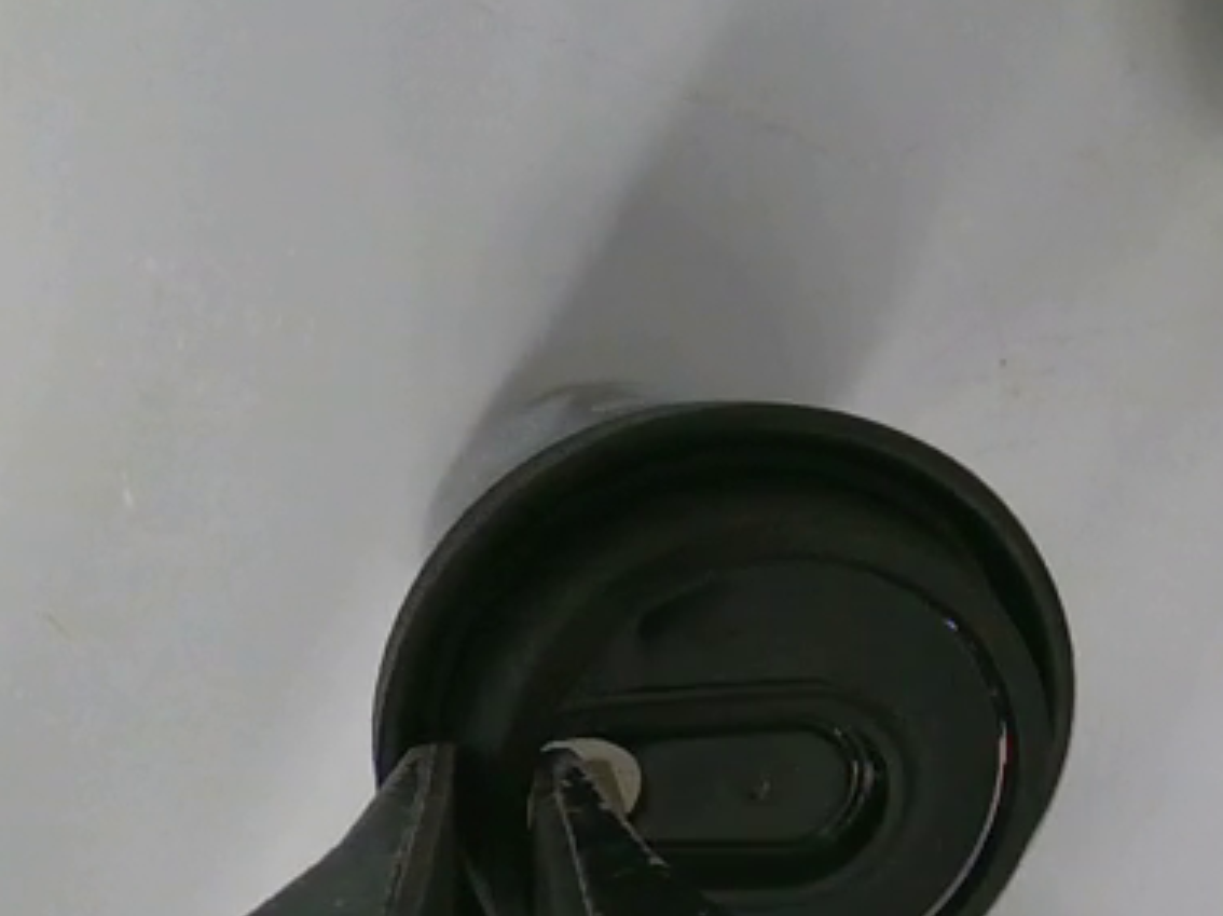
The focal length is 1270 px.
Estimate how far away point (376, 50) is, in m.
0.22
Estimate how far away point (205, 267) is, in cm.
23.5
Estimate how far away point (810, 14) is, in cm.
22.6
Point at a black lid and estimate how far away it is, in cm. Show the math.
Position in the image: (771, 600)
Opposite edges: (375, 706), (1068, 693)
Apparent span = sqrt((1068 - 375)**2 + (706 - 693)**2) = 693 px
True span ~ 8.5 cm
Depth = focal length * true span / apparent span = 1270 * 8.5 / 693 = 15.6 cm
